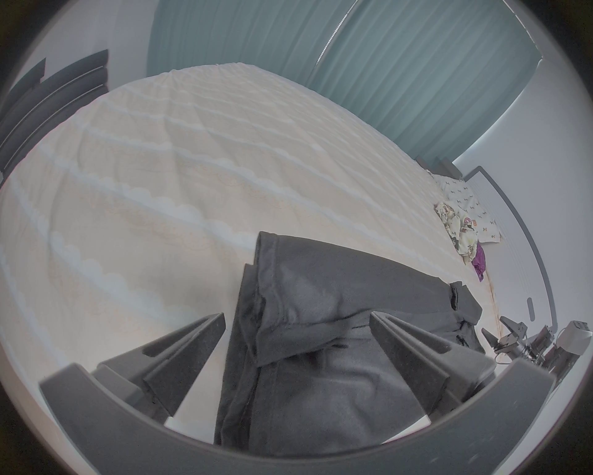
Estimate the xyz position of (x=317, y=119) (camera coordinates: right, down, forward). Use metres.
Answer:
(0.064, -0.354, 0.413)

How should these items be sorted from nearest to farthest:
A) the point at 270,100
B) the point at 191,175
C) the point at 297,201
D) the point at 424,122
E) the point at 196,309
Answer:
the point at 196,309, the point at 191,175, the point at 297,201, the point at 270,100, the point at 424,122

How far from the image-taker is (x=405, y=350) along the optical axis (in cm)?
5.4

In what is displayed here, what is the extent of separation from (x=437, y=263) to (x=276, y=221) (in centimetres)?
39.4

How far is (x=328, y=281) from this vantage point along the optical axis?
14.7 cm

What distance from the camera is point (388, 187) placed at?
365mm

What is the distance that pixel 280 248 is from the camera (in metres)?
0.147

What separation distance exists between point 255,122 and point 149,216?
0.831 feet

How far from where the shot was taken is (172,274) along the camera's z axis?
10.0 centimetres

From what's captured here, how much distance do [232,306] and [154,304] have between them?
0.189 feet

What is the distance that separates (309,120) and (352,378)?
0.522 m

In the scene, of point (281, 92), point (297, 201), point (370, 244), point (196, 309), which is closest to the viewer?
point (196, 309)

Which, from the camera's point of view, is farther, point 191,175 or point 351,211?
point 351,211

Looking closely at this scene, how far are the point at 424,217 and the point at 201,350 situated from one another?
56.6 cm

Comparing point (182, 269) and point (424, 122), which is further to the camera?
point (424, 122)

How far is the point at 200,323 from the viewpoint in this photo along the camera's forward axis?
7.3cm

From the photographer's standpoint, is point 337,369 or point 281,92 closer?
point 337,369

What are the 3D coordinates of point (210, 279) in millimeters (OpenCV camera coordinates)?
(-66, 32, 112)

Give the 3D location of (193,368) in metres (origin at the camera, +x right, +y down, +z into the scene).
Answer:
(-0.048, 0.062, 0.054)

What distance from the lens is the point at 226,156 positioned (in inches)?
7.05

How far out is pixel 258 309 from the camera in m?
0.112

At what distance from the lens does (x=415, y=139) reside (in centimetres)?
118.0

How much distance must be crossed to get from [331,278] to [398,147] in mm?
1252
